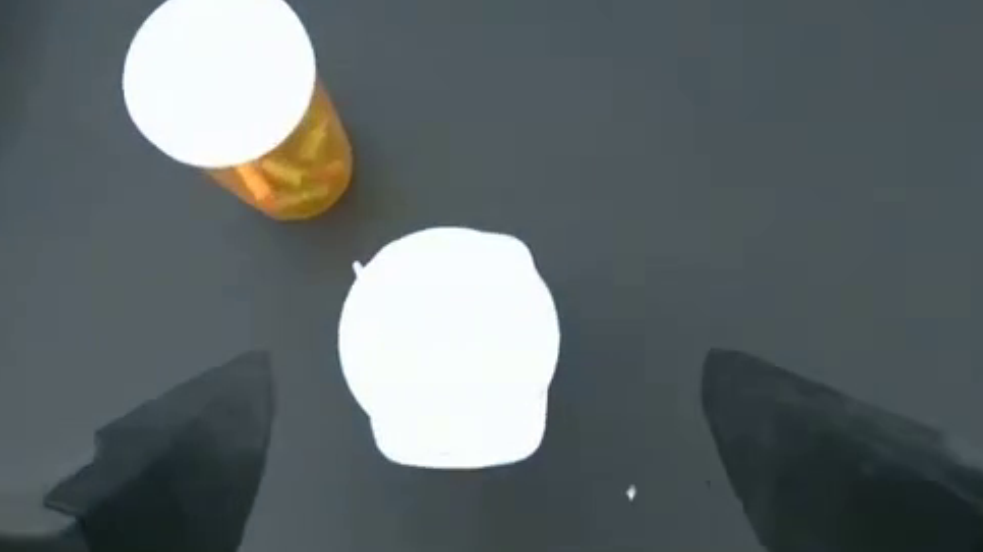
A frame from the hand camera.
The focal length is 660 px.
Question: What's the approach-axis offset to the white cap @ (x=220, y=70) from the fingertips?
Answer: 6.8 cm

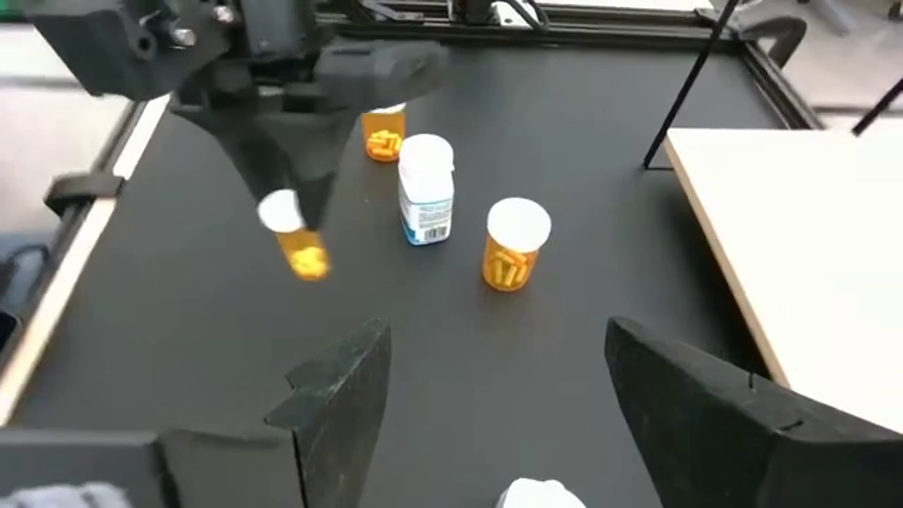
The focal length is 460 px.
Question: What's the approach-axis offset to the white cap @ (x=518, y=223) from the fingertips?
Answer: 22.1 cm

